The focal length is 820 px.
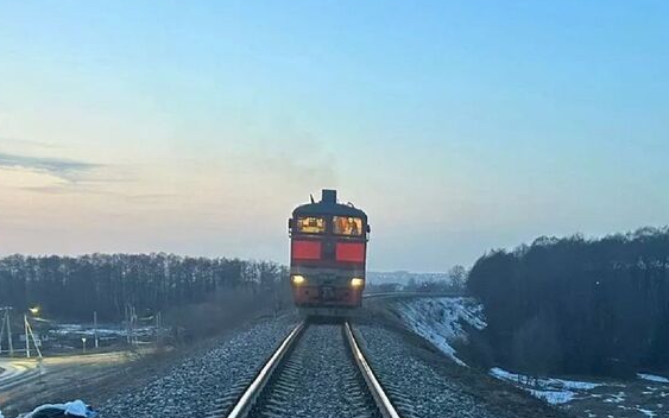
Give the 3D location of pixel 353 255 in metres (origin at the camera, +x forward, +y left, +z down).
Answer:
(26.61, -0.62, 1.53)

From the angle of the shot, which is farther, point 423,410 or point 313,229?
point 313,229

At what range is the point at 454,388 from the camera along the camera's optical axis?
13.4 metres

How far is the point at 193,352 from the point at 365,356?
7.12m

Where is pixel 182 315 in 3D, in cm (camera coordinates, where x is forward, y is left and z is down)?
(6397, 1185, 830)

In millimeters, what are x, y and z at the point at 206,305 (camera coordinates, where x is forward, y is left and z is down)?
(62689, 9806, 7413)

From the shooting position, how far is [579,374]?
238 ft

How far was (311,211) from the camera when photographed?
27.0 metres

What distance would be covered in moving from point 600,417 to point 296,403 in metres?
30.3

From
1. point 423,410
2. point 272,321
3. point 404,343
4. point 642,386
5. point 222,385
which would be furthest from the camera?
point 642,386

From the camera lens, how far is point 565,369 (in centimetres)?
7506

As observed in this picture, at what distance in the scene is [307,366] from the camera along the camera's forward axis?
48.7 ft

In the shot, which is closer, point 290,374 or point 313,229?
point 290,374

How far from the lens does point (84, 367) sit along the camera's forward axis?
55182mm

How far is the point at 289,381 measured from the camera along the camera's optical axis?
12.5 m

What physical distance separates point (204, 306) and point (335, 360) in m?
46.3

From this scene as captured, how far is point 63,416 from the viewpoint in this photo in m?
10.2

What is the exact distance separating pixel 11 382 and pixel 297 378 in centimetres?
4146

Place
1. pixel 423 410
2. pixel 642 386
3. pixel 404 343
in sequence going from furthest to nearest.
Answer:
pixel 642 386 → pixel 404 343 → pixel 423 410

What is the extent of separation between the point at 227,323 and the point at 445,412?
3543cm

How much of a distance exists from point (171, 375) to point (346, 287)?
40.4ft

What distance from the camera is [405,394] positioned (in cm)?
1149
